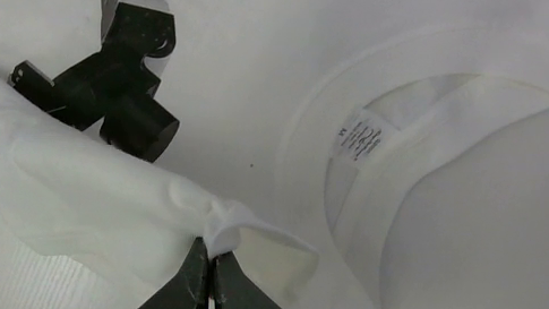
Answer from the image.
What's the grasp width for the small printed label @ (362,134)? about 0.021 m
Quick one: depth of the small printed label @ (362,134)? about 0.242 m
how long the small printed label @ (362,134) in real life about 0.031 m
